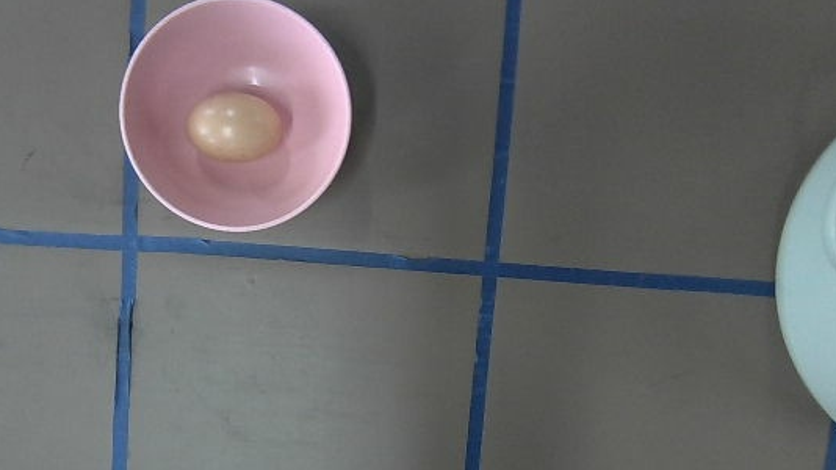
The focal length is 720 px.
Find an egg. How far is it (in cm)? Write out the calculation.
Position in the image: (235, 126)
Edges: (188, 127), (282, 127)
Size in pixels = 282 - 188 = 94 px
Actual size ≈ 5.7 cm
Distance = focal length * actual size / size in pixels = 720 * 5.7 / 94 = 43.7 cm
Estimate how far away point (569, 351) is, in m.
0.484
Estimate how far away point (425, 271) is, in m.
0.481
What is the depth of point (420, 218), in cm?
47.8
